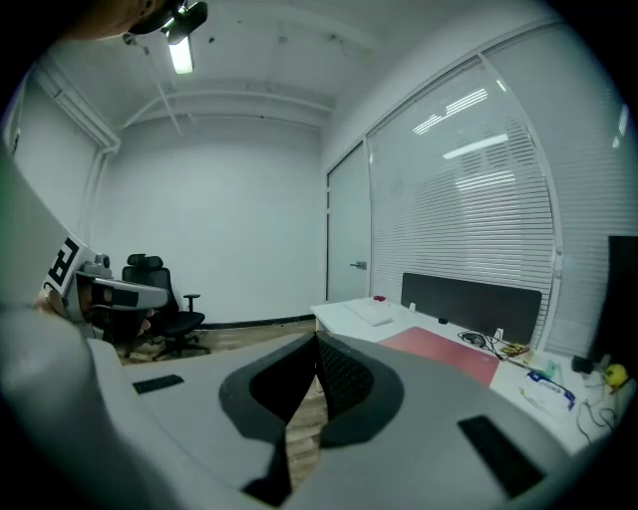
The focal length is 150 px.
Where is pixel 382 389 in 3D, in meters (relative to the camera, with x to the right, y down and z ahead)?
(0.023, 0.048, 0.041)

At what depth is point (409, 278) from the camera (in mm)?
897

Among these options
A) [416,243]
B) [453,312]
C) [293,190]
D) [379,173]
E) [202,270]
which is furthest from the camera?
[293,190]

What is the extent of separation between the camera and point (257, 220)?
193.1 centimetres

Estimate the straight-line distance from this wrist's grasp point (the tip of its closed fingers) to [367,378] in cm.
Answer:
6.1

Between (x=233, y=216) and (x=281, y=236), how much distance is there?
27.62 inches

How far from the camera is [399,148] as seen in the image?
94.2cm

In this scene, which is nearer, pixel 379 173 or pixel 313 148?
pixel 379 173

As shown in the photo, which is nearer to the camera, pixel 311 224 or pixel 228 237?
pixel 228 237

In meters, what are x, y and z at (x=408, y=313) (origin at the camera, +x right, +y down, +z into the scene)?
(0.557, 0.351, 0.830)

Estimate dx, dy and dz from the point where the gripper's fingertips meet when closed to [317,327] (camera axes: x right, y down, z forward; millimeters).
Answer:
(-3, 426, 868)

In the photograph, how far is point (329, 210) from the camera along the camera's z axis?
2.103 m

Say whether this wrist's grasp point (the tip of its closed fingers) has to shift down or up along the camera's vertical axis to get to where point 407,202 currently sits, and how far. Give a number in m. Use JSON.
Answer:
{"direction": "up", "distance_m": 0.436}

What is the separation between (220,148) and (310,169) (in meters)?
1.384

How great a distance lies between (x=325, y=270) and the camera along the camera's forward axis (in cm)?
216.1

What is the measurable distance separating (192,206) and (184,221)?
223 mm

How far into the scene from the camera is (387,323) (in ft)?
2.402

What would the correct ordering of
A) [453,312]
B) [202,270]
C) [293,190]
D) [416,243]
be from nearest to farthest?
[453,312] < [416,243] < [202,270] < [293,190]

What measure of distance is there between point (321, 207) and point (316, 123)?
1519 mm

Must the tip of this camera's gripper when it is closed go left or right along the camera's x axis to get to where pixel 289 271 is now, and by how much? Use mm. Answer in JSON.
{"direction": "left", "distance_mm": 411}

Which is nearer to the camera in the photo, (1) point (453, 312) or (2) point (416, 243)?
(1) point (453, 312)

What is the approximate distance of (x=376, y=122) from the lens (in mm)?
1075

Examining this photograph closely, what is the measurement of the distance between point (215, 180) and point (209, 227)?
651 mm

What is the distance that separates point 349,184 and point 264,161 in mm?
1299

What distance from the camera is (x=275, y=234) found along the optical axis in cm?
202.9

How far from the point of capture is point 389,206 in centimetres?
109.5

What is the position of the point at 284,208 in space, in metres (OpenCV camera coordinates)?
(-0.487, -0.689, 2.059)
